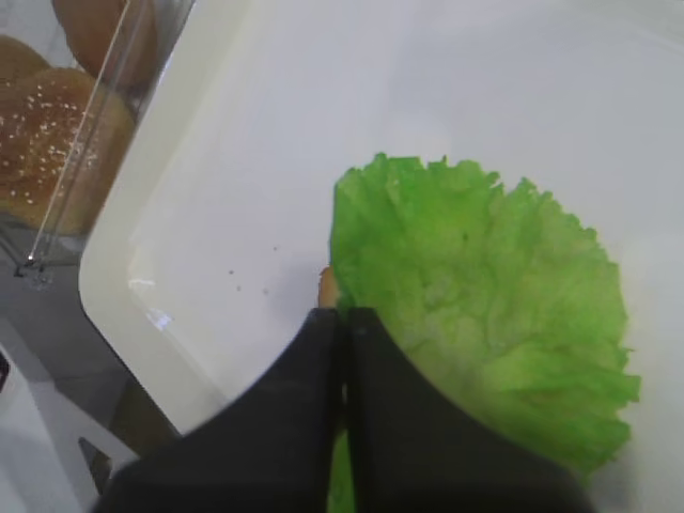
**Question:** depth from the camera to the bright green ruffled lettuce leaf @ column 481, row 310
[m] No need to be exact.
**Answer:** 0.16 m

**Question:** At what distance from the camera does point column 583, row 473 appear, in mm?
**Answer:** 152 mm

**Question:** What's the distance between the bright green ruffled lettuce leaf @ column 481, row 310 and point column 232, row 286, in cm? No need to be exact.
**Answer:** 14 cm

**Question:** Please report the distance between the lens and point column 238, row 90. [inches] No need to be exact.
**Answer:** 11 in

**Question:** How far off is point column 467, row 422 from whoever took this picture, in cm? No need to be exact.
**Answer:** 7 cm

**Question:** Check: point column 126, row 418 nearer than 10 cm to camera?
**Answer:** Nope

